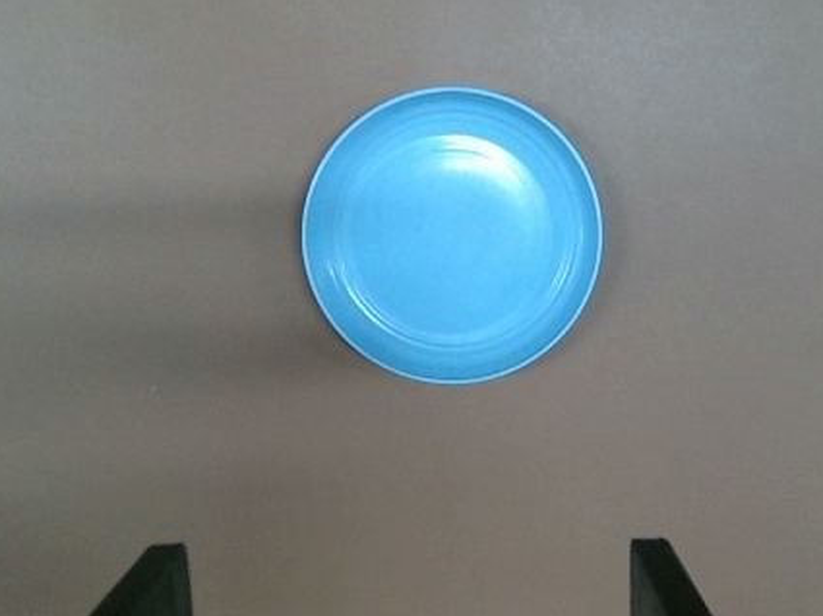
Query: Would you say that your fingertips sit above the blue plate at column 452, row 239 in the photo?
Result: No.
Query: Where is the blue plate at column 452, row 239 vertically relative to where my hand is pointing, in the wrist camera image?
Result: Up: 4.6 cm.
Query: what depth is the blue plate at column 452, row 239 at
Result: 51.1 cm.
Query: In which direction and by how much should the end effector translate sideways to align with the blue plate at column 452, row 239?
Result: Right: 0.8 cm.
